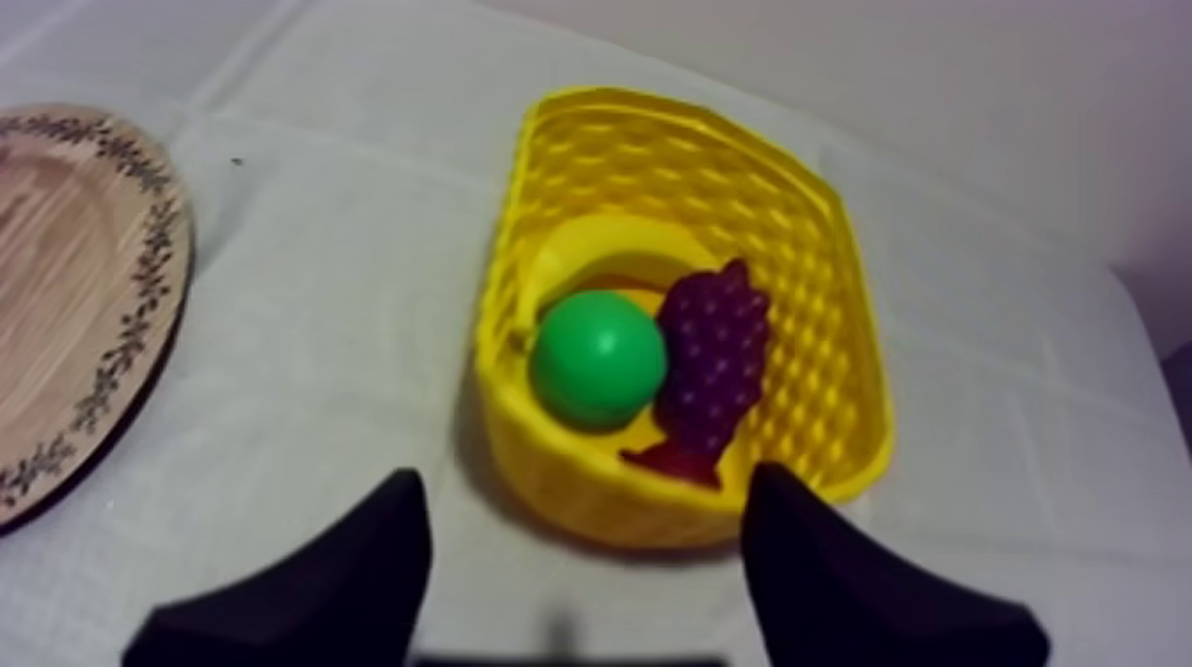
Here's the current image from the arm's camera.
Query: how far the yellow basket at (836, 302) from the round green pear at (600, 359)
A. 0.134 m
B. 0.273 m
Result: A
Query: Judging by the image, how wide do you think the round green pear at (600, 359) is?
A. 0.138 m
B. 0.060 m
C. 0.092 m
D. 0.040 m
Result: B
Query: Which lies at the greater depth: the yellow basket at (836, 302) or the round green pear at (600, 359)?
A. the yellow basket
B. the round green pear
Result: A
